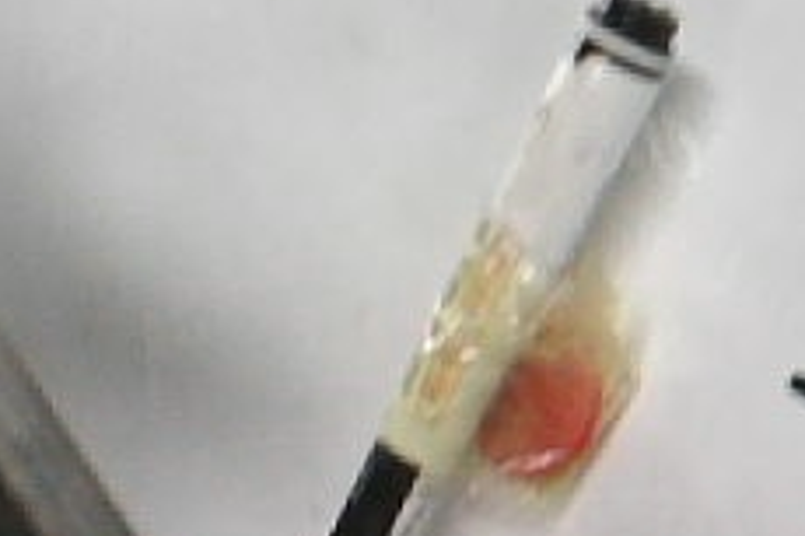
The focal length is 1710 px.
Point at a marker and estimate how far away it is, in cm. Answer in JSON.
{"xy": [603, 96], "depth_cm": 26.7}
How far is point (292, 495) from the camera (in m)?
0.33
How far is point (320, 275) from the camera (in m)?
0.34
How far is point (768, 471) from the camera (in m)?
0.26
